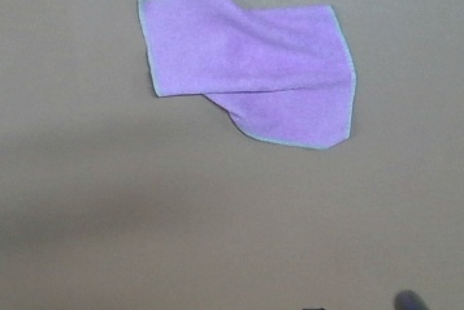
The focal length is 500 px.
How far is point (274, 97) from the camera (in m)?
0.603
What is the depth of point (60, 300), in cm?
64.8
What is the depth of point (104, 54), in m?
0.600
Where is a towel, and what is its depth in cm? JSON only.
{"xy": [254, 64], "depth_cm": 59.5}
